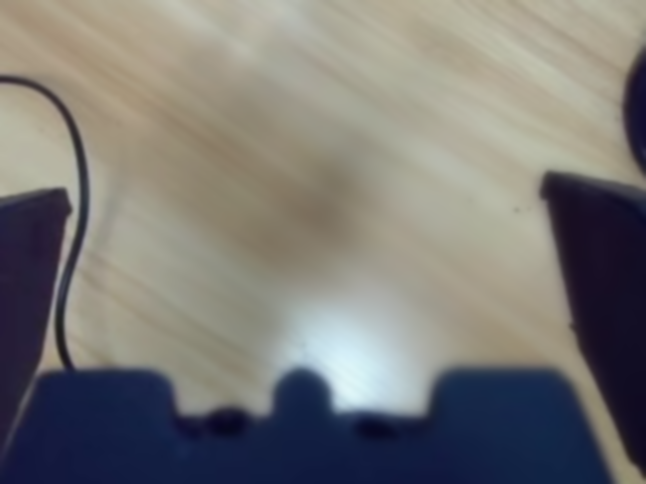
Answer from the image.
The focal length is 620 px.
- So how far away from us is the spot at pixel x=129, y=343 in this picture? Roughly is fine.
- About 0.29m
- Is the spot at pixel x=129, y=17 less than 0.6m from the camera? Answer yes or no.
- Yes
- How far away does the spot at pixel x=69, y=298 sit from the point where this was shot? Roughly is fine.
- About 0.29m
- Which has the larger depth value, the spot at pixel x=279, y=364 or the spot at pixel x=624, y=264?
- The spot at pixel x=279, y=364
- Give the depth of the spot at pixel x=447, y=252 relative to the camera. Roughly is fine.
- About 0.30m
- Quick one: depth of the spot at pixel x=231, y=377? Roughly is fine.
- About 0.29m
